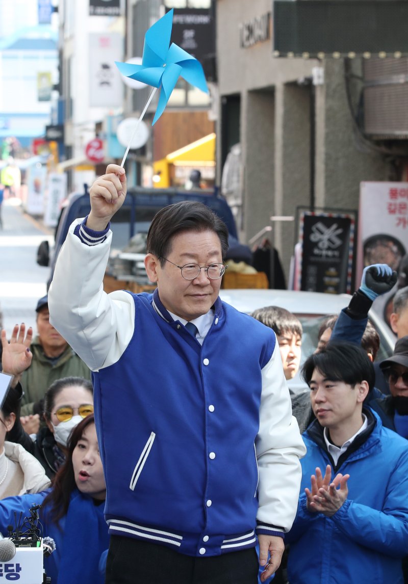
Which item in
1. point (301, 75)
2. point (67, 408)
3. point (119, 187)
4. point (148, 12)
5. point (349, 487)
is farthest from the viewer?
point (148, 12)

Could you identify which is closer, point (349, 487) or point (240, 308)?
point (349, 487)

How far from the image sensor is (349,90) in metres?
13.7

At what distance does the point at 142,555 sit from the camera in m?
3.02

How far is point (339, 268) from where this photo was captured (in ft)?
37.2

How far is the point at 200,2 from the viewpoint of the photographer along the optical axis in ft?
98.5

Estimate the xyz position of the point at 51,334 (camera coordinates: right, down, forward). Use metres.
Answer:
(-0.99, 0.27, 6.50)

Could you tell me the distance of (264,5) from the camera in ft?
55.3

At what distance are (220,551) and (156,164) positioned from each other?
88.7ft

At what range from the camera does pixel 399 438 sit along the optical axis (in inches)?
159

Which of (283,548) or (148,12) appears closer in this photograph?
(283,548)

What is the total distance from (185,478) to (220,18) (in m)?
18.3

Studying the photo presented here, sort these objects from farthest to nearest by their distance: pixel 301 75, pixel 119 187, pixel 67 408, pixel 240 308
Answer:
1. pixel 301 75
2. pixel 240 308
3. pixel 67 408
4. pixel 119 187

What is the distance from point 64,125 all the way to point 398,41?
4903 cm

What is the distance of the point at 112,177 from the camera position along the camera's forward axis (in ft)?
9.25

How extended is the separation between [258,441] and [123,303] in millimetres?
613

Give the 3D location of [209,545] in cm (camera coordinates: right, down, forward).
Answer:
(2, 76, 300)

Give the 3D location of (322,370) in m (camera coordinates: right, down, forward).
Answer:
(0.48, 0.32, 4.10)

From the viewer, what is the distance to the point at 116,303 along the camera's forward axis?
307cm

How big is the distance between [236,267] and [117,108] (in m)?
28.3

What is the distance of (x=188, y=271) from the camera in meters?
3.02

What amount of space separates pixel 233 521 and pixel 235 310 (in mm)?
701

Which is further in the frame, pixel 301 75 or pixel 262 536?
pixel 301 75
